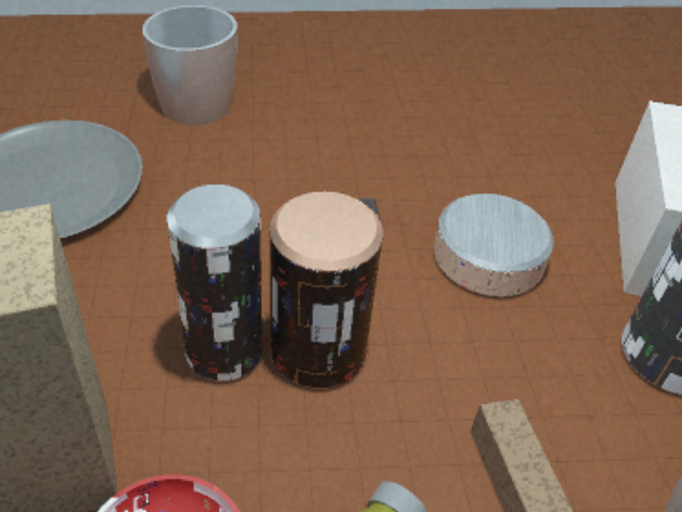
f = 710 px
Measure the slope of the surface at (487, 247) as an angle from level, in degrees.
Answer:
0°
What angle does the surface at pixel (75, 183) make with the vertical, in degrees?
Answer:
90°
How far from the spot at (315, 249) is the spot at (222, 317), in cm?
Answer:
7.5 centimeters
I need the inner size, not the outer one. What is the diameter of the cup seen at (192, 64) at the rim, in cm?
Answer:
8.1 centimeters
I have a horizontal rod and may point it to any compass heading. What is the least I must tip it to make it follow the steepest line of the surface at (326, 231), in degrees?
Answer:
0°
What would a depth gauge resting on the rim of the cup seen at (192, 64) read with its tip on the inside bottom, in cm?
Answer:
8.6 centimeters
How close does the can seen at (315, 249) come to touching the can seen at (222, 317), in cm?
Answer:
0.6 centimeters
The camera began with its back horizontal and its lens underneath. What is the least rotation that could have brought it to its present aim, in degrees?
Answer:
44°
